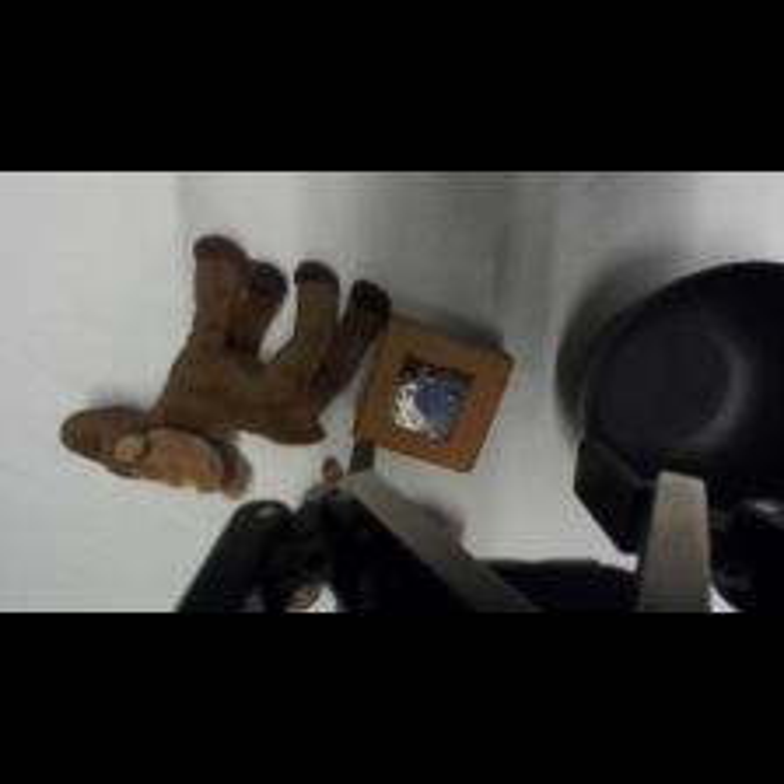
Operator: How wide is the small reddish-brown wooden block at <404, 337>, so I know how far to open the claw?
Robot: roughly 8.8 cm
